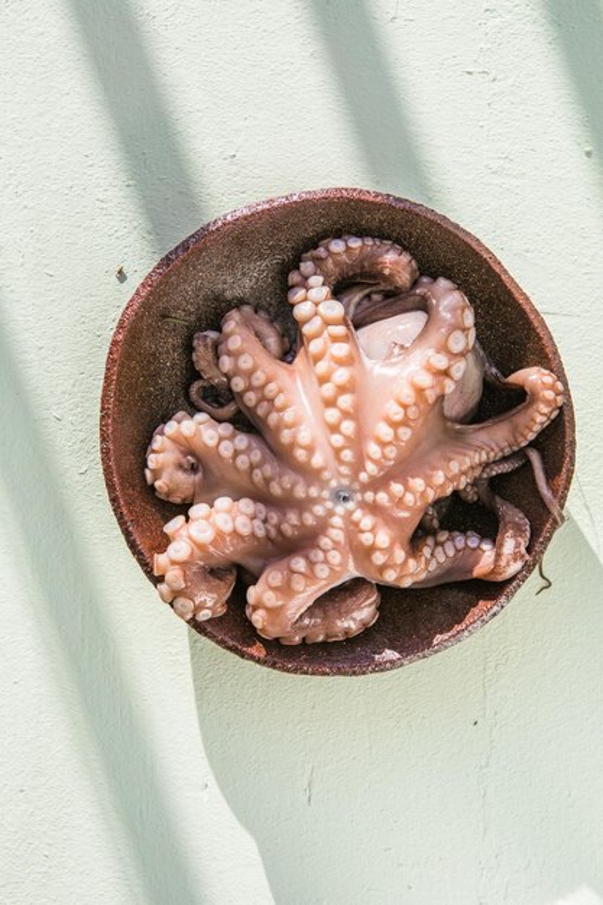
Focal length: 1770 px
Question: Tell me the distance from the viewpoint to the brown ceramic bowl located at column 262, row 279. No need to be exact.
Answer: ~0.86 meters.

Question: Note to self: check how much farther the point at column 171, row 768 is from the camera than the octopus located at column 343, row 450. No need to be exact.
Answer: ~0.13 meters.

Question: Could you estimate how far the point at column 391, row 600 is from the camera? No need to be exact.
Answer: ~0.88 meters.

